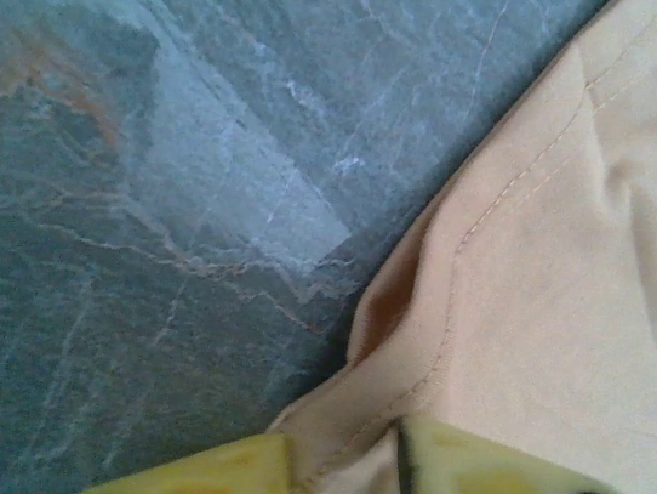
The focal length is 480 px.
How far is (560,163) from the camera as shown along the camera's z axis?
10.5cm

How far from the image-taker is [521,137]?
0.100 m

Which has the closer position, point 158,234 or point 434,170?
point 158,234

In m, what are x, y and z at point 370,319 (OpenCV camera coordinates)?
(0.008, 0.014, 0.093)

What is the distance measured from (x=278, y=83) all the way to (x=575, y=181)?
2.90 inches

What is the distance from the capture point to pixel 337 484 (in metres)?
0.091

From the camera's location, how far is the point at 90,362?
73 mm

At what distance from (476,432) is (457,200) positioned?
2.48 inches

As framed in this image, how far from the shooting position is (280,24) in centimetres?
7.4

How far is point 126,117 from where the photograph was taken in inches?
2.63

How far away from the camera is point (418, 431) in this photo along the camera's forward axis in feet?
0.260

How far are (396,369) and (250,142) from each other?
0.049 meters

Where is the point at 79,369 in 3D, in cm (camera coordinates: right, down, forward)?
(-3.8, 1.9, 7.2)

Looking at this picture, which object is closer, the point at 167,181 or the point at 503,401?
the point at 167,181

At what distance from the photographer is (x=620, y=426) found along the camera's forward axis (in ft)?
0.533

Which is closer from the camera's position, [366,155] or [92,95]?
[92,95]

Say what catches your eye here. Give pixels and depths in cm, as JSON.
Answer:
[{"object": "t-shirt", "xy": [581, 288], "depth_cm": 12.5}]
